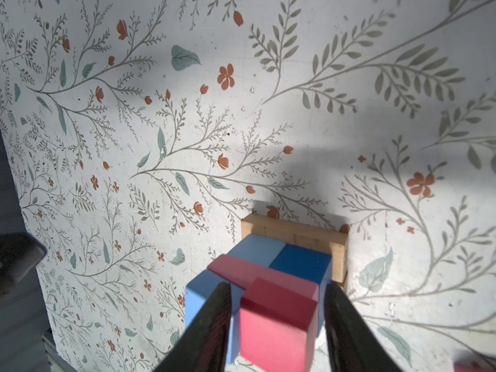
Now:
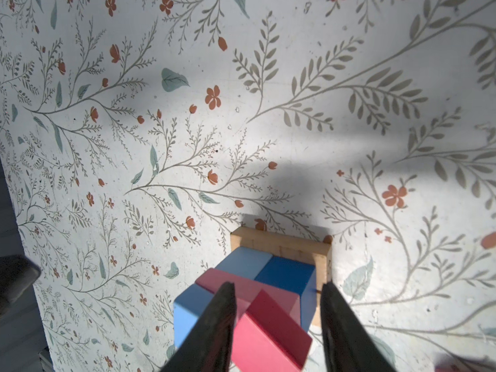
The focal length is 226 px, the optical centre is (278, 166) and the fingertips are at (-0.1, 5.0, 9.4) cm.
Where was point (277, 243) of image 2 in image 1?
[291, 231]
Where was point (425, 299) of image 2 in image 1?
[447, 293]
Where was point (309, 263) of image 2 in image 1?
[326, 253]
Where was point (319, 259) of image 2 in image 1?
[336, 249]
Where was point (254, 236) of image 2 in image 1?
[266, 223]
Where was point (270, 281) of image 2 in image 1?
[285, 269]
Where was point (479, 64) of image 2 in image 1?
out of view
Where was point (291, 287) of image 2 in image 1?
[307, 276]
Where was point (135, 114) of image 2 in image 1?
[142, 94]
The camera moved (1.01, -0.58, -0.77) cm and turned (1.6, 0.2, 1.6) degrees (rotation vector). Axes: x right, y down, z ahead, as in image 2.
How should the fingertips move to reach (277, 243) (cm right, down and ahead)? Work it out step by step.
Same point in image 1: (291, 231)
Lens distortion: small
Without the rotation = (291, 231) rotated by (-1.6, -0.2, -1.6) degrees = (292, 237)
Parallax in x = 292 - 277 = 15 px
Pixels from centre = 292 - 278 = 14 px
Depth = (focal length × move right - pixels from centre × move ahead) / parallax = (226 × 1.01 - 14 × (-0.77)) / 15 = (228.26 - (-10.78)) / 15 = 239.04 / 15 = 15.9 cm
Right of the camera ≈ 0.0 cm
Down from the camera ≈ 5.1 cm
Offset = (right, down, depth) - fingertips = (0.0, 5.1, 15.9) - (-0.1, 5.0, 9.4) = (0.1, 0.1, 6.5) cm
Between the fingers? no
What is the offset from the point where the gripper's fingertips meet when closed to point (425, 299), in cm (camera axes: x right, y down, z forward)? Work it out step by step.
Same point in image 1: (447, 293)
Lens distortion: small
Without the rotation = (447, 293) rotated by (-1.6, -0.2, -1.6) degrees = (452, 296)
Parallax in x = 452 - 425 = 27 px
Pixels from centre = 452 - 278 = 174 px
Depth = (focal length × move right - pixels from centre × move ahead) / parallax = (226 × 1.01 - 174 × (-0.77)) / 27 = (228.26 - (-133.98)) / 27 = 362.24 / 27 = 13.4 cm
Right of the camera ≈ 8.8 cm
Down from the camera ≈ 7.4 cm
Offset = (right, down, depth) - fingertips = (8.8, 7.4, 13.4) - (-0.1, 5.0, 9.4) = (8.9, 2.4, 4.0) cm
Between the fingers? no
